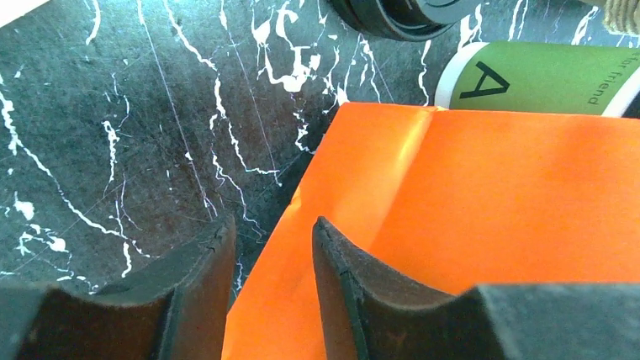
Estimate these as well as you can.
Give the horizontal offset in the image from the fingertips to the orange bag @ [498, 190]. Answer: 8.3 centimeters to the right
